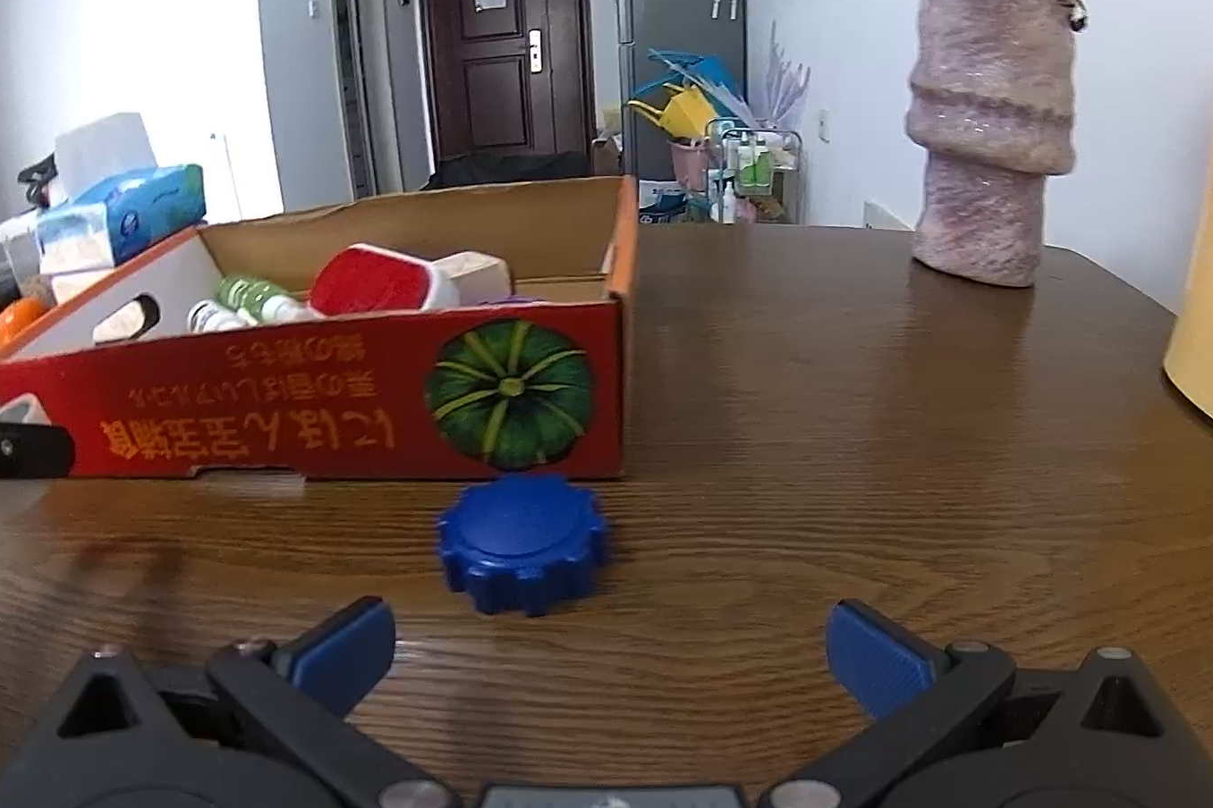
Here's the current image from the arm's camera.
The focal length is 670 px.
**If the items were listed from top to bottom as they appear in the image, would the vase @ (991, 110) come after the blue knob @ (523, 542)?
1) no 2) yes**
1

**Were the wrist camera rolled upside down about its lens axis, would the vase @ (991, 110) show up to the right or left of the blue knob @ (523, 542)?
1) right 2) left**
2

**In a depth map from this camera where larger values mean farther, would the blue knob @ (523, 542) have a smaller value than the vase @ (991, 110)?
1) yes 2) no**
1

**Towing the vase @ (991, 110) and the blue knob @ (523, 542) away from the lens together, is the blue knob @ (523, 542) the trailing one?
1) yes 2) no**
1

**If this image were a map with north pointing down, which of the blue knob @ (523, 542) or the vase @ (991, 110) would lie further north?
1) the vase 2) the blue knob**
2

**Claim one: the vase @ (991, 110) is longer than the blue knob @ (523, 542). Claim two: the vase @ (991, 110) is shorter than the blue knob @ (523, 542). Which one can be rejected, claim one or claim two?
1) claim two 2) claim one**
1

